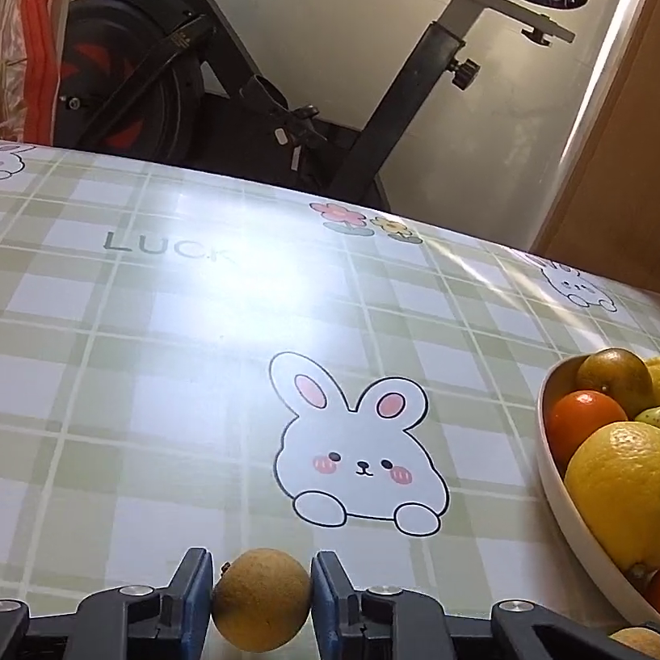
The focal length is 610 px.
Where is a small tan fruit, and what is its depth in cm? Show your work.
Location: (262, 591)
Opposite edges: (238, 647), (285, 553)
Size in pixels = √((285 − 238)² + (647 − 553)²) = 105 px
Actual size ≈ 2.5 cm
Depth = focal length × actual size ÷ size in pixels = 610 × 2.5 ÷ 105 = 14.5 cm
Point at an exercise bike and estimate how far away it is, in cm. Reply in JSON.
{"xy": [137, 41], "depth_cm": 93.9}
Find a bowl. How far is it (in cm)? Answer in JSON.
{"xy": [622, 591], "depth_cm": 17.3}
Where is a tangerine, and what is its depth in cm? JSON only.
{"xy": [582, 413], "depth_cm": 22.8}
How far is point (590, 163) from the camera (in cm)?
52.4
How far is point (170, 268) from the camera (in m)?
0.293
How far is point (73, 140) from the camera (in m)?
1.096
